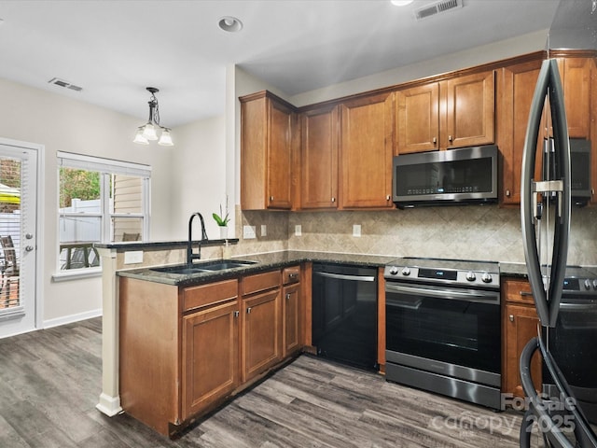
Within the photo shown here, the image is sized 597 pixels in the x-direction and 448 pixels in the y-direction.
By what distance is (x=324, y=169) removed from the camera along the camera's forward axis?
10.9 ft

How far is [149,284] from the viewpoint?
6.54 ft

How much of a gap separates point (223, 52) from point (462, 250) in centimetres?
288

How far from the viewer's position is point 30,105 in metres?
3.71

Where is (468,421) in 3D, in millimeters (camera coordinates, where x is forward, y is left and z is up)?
(2104, -1119, -1297)

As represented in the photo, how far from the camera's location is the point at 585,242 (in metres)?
0.62

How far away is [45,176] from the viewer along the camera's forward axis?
12.5 feet

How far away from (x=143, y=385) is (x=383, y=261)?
2.05 metres

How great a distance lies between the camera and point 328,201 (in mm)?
3281

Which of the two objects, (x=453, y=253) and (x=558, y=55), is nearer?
(x=558, y=55)

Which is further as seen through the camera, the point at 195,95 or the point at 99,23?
the point at 195,95

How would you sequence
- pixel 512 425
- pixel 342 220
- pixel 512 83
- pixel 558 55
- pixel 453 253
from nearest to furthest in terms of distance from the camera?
pixel 558 55 < pixel 512 425 < pixel 512 83 < pixel 453 253 < pixel 342 220

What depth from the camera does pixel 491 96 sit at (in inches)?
99.1

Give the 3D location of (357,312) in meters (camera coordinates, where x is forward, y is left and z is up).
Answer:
(2.77, -0.51, -0.76)

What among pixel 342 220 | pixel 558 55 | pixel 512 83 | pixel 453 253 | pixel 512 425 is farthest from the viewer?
pixel 342 220

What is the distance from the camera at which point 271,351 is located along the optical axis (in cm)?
269

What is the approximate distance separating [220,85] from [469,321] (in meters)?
3.49

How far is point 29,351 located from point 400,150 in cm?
404

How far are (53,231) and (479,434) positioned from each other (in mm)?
4705

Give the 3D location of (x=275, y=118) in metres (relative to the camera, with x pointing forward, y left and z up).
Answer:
(3.19, 0.23, 1.06)

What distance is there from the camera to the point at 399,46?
114 inches

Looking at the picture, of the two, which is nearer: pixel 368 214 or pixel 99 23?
pixel 99 23

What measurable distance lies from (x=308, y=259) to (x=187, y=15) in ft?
7.29
